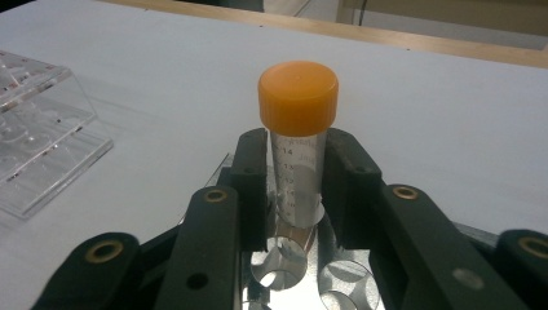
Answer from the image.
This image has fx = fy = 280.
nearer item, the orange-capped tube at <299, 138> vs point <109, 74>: The orange-capped tube at <299, 138>.
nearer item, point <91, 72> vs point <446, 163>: Point <446, 163>.
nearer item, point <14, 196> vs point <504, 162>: Point <14, 196>.
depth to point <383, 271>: 71 mm.
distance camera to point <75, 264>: 54 mm.
